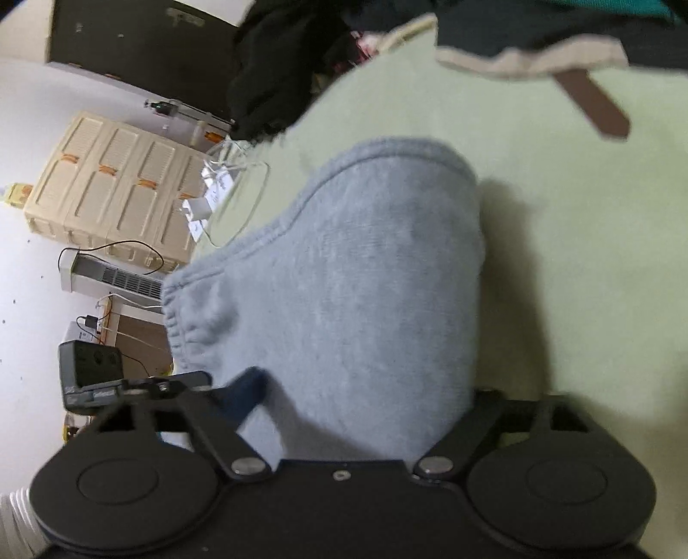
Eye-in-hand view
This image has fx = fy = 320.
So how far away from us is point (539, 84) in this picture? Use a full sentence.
The estimated depth of point (539, 84) from the camera is 6.2 inches.
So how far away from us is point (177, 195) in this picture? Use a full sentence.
The estimated depth of point (177, 195) from the camera is 62.3 inches.
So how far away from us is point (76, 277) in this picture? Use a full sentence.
The estimated depth of point (76, 277) from the camera is 43.8 inches.
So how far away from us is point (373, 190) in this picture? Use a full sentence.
The estimated depth of point (373, 190) from the camera is 4.0 inches.
